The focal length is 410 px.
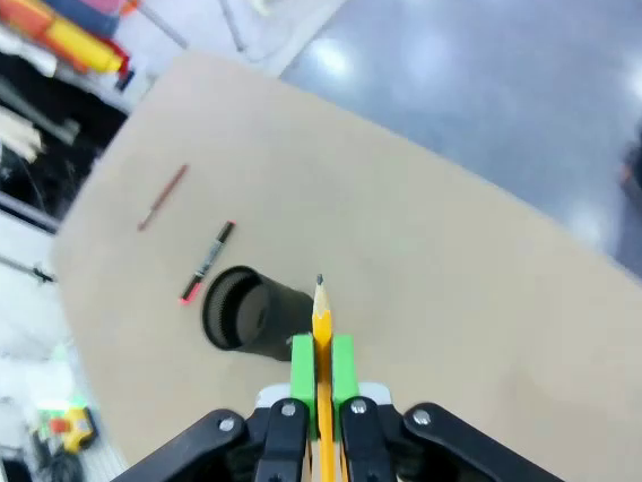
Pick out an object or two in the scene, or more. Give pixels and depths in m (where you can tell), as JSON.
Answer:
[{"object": "black mesh pen holder", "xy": [248, 308]}, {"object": "pencil", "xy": [322, 335], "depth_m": 0.143}]

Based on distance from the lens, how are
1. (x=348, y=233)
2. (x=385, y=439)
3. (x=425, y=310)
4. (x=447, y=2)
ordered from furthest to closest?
(x=447, y=2) → (x=348, y=233) → (x=425, y=310) → (x=385, y=439)

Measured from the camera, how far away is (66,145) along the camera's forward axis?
254.1 centimetres

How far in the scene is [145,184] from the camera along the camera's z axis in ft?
2.299

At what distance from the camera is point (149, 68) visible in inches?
115.21

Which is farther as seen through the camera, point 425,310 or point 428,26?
point 428,26

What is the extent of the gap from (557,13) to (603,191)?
890 millimetres

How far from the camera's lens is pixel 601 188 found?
44.84 inches

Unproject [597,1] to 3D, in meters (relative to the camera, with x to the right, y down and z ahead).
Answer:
(1.243, -1.082, 1.310)

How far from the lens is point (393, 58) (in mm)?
1748

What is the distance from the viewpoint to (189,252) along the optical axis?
22.69 inches

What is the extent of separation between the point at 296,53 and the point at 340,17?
32.1 centimetres

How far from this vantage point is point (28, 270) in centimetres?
103.1

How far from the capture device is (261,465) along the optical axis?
0.086m

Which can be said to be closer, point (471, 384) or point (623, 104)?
point (471, 384)

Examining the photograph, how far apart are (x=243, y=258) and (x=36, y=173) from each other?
10.414 ft

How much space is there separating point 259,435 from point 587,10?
2.017 metres

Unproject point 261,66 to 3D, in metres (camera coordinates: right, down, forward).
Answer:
(-0.338, -1.003, 2.194)
